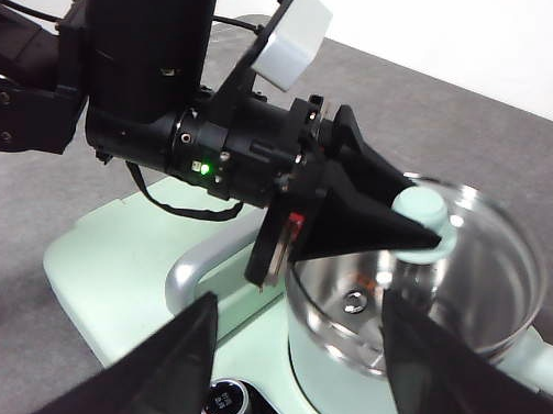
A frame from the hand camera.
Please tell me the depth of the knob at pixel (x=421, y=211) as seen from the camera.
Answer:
Close to 28.0 cm.
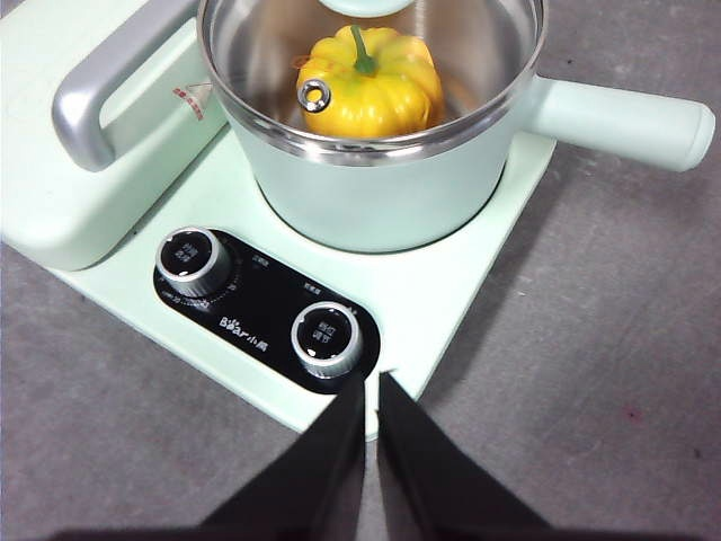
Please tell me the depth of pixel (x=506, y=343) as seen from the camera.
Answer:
Close to 30.9 cm.
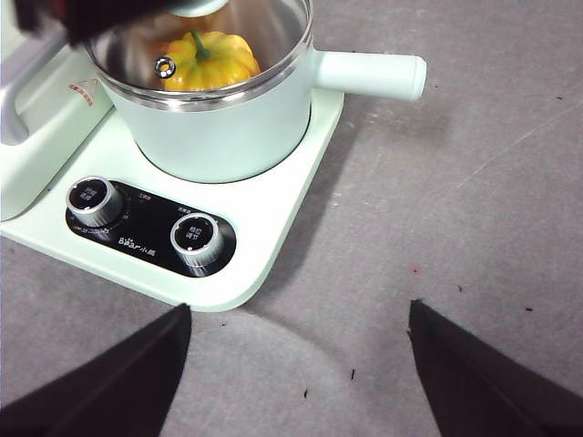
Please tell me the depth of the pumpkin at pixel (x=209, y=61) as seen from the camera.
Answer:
Close to 31.6 cm.
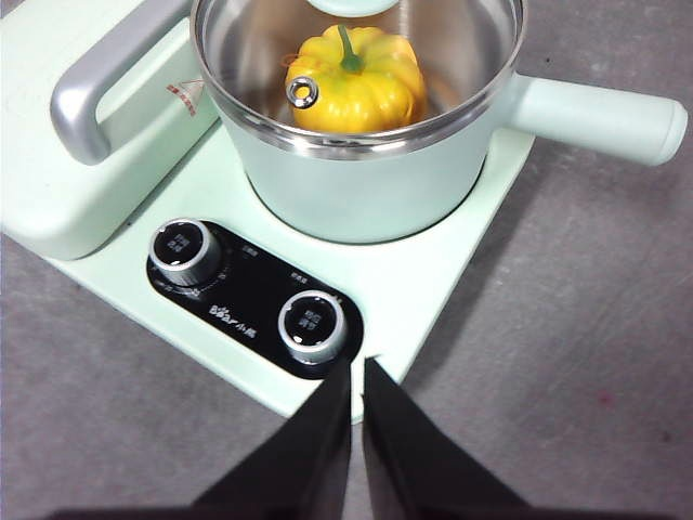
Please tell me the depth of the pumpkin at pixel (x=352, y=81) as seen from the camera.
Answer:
Close to 26.5 cm.
